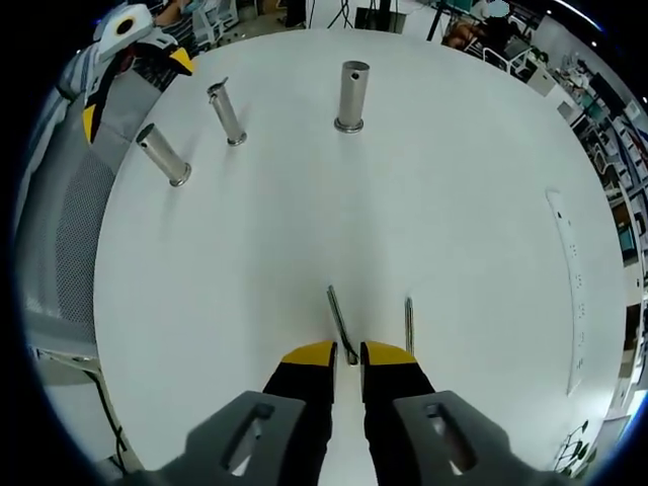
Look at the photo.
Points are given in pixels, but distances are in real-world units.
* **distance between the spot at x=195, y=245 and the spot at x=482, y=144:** 300 mm
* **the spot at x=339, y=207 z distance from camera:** 150 mm
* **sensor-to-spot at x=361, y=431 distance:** 106 mm
